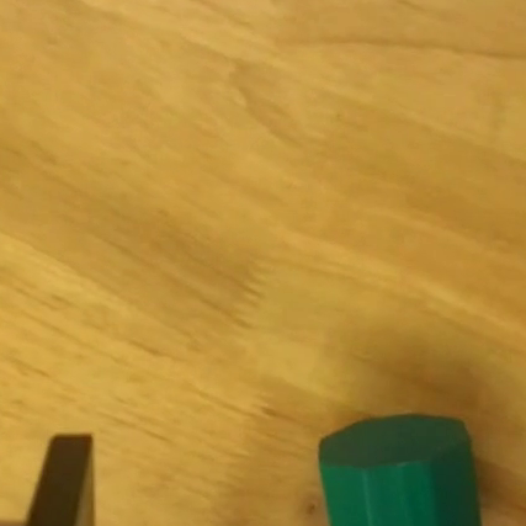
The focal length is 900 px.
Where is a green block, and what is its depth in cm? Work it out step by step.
Location: (404, 513)
Endpoints: (328, 520), (478, 501)
Apparent size = √((478 − 328)² + (520 − 501)²) = 151 px
True size ≈ 3.7 cm
Distance from the camera = focal length × true size / apparent size = 900 × 3.7 / 151 = 22.1 cm
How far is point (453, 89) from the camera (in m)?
0.23
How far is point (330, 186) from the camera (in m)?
0.24
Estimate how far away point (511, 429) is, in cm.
24.6
